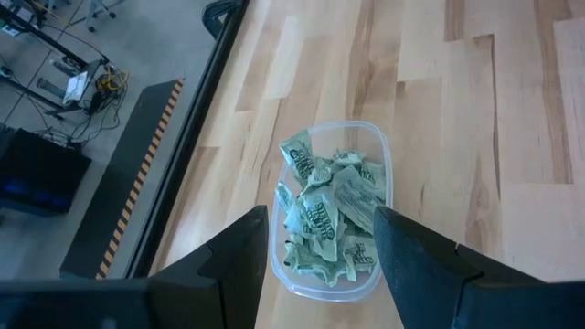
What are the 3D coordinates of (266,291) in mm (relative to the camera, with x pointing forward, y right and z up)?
(282, -27, -119)

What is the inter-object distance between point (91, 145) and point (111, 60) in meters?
1.07

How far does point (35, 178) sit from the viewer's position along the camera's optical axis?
81.26 inches

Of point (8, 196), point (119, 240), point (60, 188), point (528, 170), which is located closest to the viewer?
point (528, 170)

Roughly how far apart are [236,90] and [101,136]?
2.55 m

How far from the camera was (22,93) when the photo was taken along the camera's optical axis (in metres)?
3.12

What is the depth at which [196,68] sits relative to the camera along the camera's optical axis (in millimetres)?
2165

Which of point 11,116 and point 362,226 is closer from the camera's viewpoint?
point 362,226

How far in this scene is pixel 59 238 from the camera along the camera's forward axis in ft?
6.97

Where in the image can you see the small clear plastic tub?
[371,145]

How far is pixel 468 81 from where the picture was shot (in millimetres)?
276

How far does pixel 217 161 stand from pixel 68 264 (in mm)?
2169

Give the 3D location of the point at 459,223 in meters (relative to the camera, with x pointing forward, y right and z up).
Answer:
(0.231, 0.129, -0.044)

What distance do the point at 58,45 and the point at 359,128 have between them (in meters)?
3.75

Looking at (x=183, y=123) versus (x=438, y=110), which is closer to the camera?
(x=438, y=110)

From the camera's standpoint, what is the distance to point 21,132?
201.3cm

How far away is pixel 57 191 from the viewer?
7.126ft

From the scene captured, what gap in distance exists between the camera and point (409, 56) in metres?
0.32
